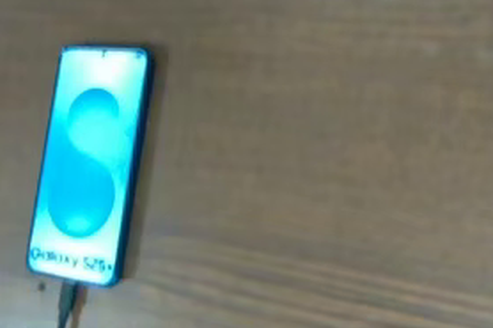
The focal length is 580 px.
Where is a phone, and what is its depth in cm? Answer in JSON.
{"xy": [100, 109], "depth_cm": 38.7}
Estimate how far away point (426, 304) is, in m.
0.321
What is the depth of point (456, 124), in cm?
32.6
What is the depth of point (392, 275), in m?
0.328
